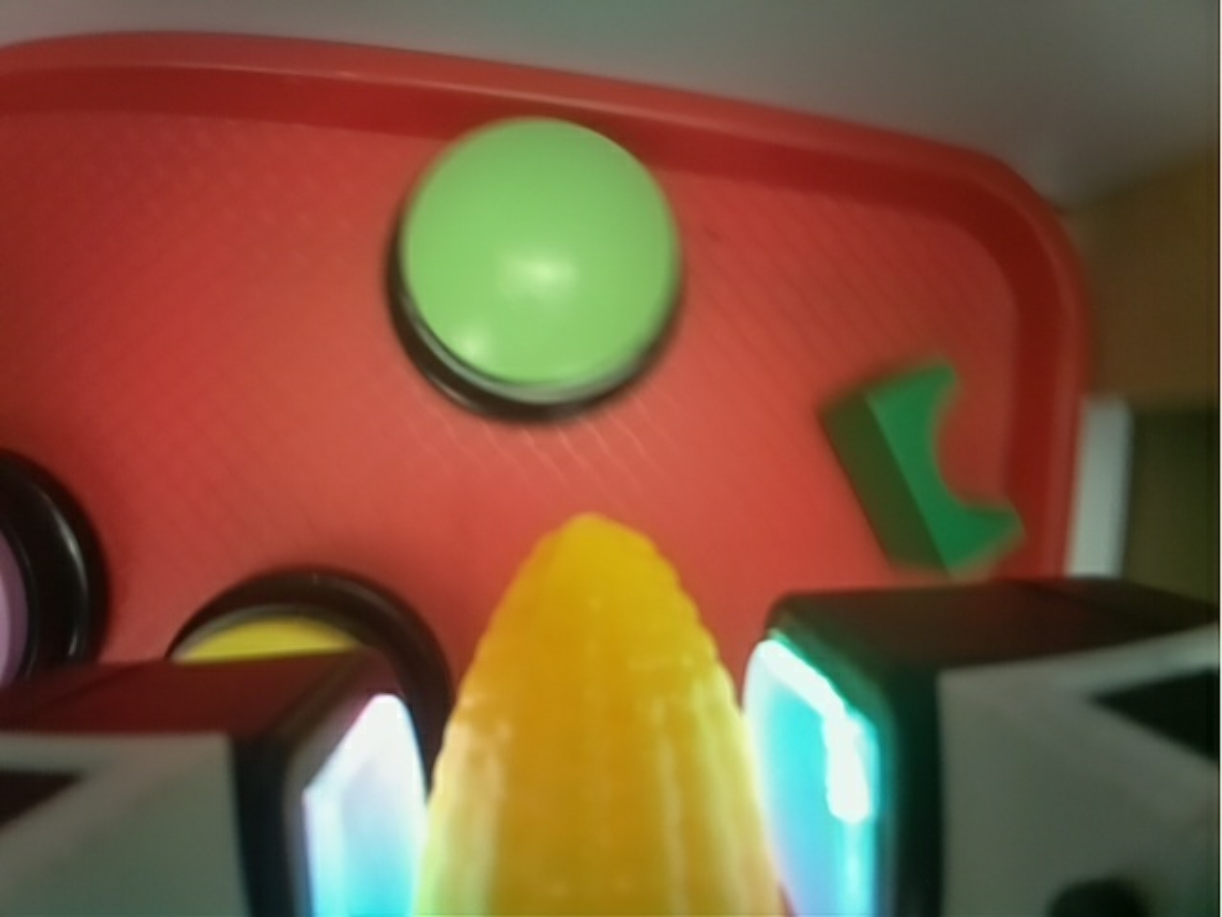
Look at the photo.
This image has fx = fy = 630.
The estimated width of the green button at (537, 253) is 7.1 cm.
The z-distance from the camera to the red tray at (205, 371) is 18.2 cm.
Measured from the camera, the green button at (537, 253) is 15.5 cm away.
